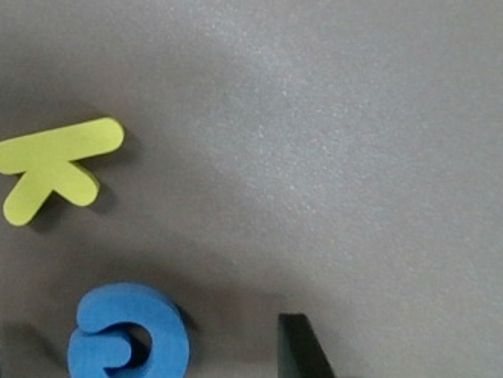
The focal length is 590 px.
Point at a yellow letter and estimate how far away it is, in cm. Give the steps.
Position in the image: (57, 166)
Edges: (53, 128), (71, 204)
Apparent size = √((71 − 53)² + (204 − 128)²) = 78 px
Real size ≈ 1.9 cm
Depth = focal length × real size / apparent size = 590 × 1.9 / 78 = 14.4 cm
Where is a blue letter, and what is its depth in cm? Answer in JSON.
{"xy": [127, 346], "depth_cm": 15.1}
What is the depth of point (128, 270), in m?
0.156
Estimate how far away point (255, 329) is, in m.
0.159
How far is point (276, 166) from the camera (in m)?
0.157
